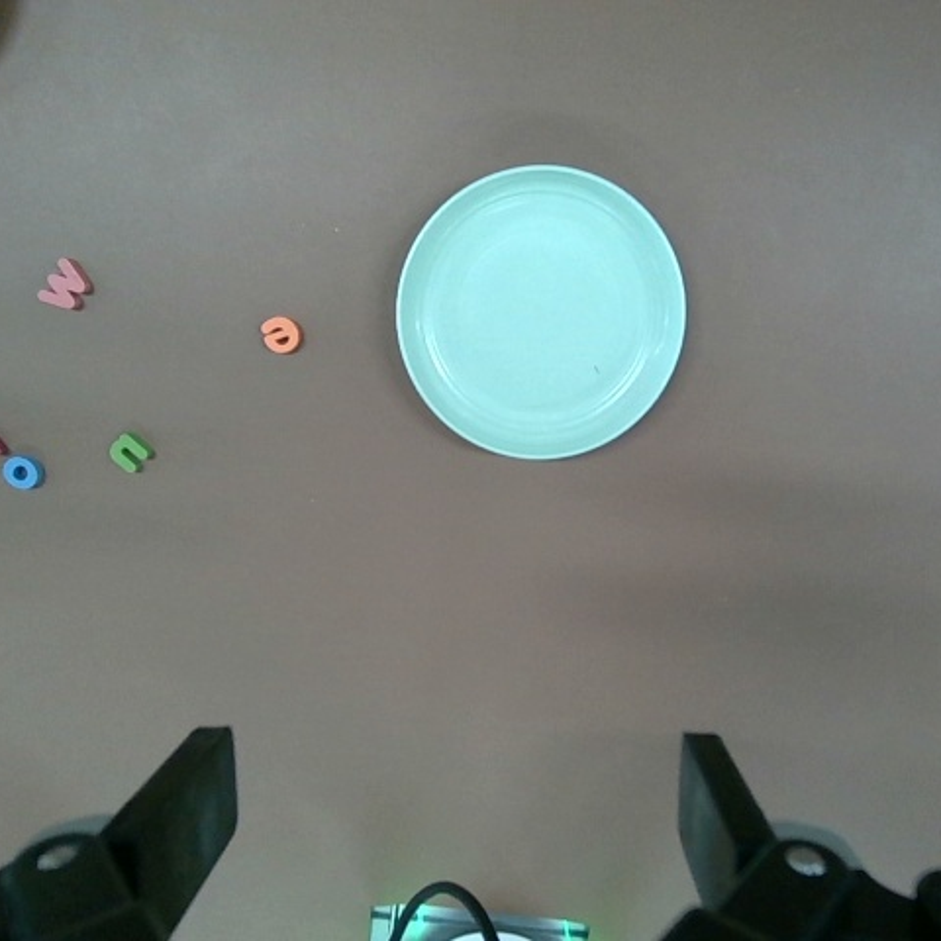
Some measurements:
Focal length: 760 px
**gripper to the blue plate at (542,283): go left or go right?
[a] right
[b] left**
[a] right

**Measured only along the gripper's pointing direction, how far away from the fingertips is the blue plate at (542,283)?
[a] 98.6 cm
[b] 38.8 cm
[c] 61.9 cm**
[b] 38.8 cm

